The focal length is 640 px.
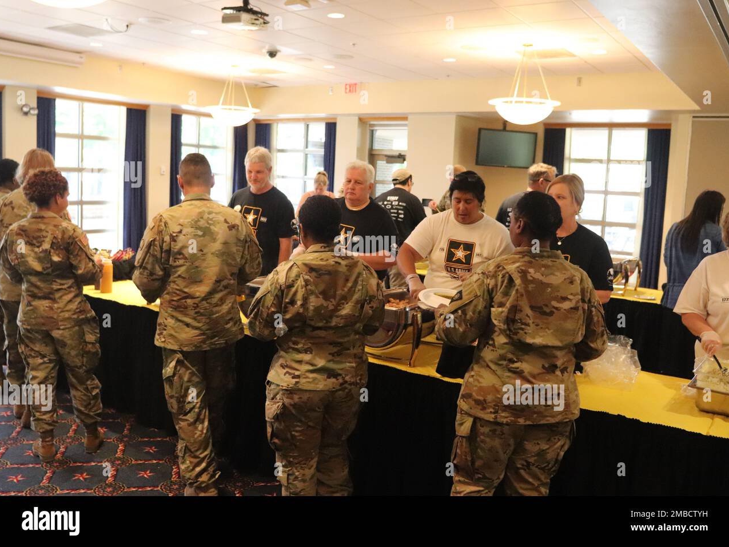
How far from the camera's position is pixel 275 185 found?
36.0ft

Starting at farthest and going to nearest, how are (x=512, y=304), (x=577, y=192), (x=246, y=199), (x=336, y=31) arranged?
(x=336, y=31) > (x=246, y=199) > (x=577, y=192) > (x=512, y=304)

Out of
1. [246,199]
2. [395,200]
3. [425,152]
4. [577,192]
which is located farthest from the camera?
[425,152]

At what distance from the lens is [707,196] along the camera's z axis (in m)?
4.32

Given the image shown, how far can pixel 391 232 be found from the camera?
12.0ft

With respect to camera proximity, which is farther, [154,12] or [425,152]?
[425,152]

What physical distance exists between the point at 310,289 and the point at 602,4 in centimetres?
232

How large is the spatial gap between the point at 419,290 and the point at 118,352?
6.64 feet

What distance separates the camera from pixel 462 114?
833 cm

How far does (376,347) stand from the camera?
2.70 m

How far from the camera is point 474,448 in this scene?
202cm

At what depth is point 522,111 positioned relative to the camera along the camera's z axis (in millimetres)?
5335

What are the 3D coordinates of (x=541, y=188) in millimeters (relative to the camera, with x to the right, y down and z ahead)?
(1293, -620, 4640)

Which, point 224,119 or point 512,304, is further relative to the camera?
point 224,119

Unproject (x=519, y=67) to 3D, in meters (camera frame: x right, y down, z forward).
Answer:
(1.68, -2.24, 6.90)

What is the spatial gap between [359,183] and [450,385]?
4.80ft

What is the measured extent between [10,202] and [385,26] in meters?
3.25

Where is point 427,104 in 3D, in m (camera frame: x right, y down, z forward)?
(0.83, -2.23, 8.41)

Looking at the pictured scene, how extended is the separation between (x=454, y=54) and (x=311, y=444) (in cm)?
510

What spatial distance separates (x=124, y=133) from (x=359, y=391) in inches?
310

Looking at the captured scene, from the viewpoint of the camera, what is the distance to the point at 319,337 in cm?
223

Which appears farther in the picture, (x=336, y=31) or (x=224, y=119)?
(x=224, y=119)

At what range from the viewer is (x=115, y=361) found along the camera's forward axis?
3.94m
